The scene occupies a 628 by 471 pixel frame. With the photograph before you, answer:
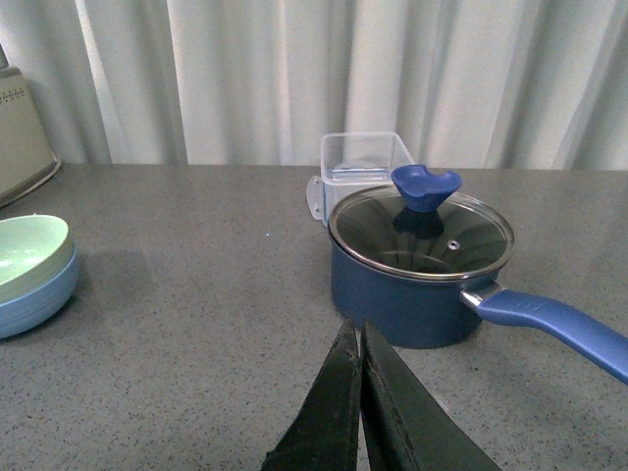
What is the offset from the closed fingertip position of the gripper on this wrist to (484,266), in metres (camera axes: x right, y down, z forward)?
(0.127, -0.002, 0.210)

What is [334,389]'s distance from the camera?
7.3 centimetres

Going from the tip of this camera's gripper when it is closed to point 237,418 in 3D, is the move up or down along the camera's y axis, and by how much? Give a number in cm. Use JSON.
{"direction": "down", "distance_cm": 11.1}

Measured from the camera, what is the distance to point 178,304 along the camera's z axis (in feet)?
1.315

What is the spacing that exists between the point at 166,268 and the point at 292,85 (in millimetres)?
384

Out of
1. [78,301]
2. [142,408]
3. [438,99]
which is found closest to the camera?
[142,408]

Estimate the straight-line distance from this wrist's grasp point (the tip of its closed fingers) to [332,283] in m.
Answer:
0.297

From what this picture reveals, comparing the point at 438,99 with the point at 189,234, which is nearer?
the point at 189,234

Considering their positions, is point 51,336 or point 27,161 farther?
point 27,161

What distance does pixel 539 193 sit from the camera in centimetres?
63.6

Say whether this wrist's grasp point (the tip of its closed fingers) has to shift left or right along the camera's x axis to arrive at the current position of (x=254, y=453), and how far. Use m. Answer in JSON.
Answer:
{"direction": "left", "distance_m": 0.049}

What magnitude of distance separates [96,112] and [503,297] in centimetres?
74.0

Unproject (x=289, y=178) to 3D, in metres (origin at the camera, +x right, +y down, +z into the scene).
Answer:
(-0.043, -0.108, 0.684)

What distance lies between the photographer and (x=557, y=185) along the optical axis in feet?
2.173

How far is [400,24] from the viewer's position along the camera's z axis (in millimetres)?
609

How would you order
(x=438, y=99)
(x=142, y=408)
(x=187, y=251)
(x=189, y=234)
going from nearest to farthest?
(x=142, y=408) → (x=187, y=251) → (x=189, y=234) → (x=438, y=99)

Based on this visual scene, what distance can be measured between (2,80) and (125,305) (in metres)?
0.444

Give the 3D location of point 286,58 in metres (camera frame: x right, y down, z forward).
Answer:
(-0.047, -0.300, 0.642)

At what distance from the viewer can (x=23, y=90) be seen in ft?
2.022

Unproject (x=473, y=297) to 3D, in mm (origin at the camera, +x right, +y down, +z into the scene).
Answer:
(123, 45, 301)

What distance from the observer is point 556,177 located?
0.694 metres

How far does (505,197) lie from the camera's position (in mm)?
622

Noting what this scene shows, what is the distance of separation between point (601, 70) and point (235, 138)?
0.648 metres

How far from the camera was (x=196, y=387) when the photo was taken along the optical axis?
315mm

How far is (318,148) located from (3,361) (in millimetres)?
552

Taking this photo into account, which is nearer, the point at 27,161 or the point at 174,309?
the point at 174,309

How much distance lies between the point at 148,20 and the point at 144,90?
112 mm
